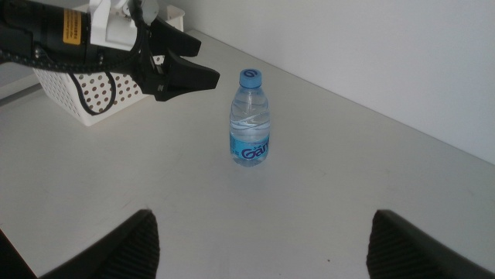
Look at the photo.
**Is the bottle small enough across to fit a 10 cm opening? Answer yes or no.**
Yes

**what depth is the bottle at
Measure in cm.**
51.3 cm

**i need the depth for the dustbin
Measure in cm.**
62.0 cm

